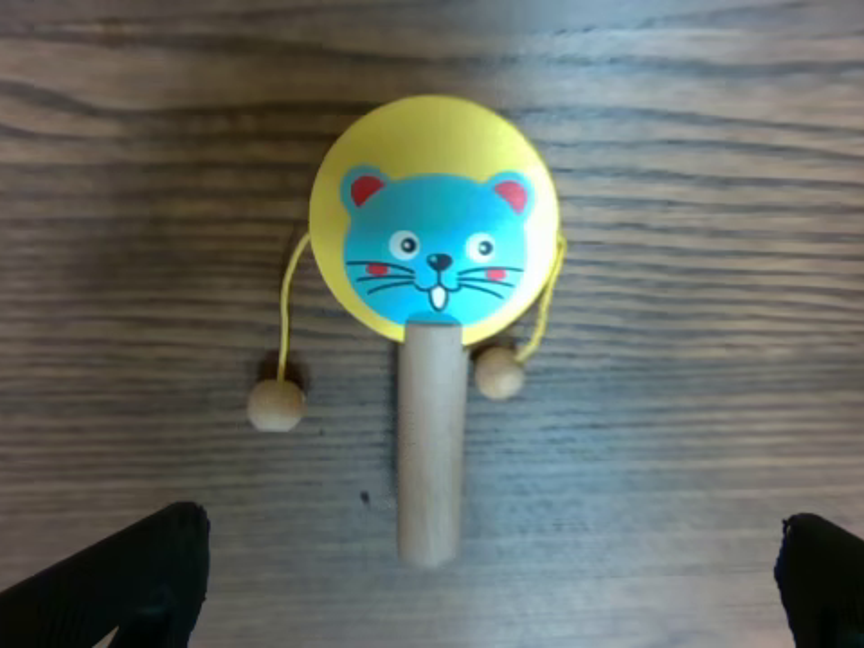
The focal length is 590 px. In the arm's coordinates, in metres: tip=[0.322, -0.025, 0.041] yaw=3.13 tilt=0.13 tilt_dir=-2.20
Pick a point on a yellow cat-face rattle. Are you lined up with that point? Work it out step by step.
Yellow cat-face rattle: at (441, 245)
Where the gripper would land: (476, 396)
Error right in the image ≈ -0.007 m
Error up in the image ≈ 0.039 m
Image right, in the arm's axes = (cos(yaw), sin(yaw)) = (cos(3.13), sin(3.13)) = (-1.000, 0.012)
Image up, in the arm's axes = (-sin(yaw), cos(yaw)) = (-0.012, -1.000)
Move = error right * image right + error up * image up = -0.007 * (-1.000, 0.012) + 0.039 * (-0.012, -1.000) = (0.007, -0.039) m
Target = tip + move = (0.322, -0.025) + (0.007, -0.039) = (0.329, -0.064) m
Length of the move = sqrt(0.007^2 + (-0.039)^2) = 0.040 m
Lined up (within 0.02 m)? 0.040 >= 0.02, so no
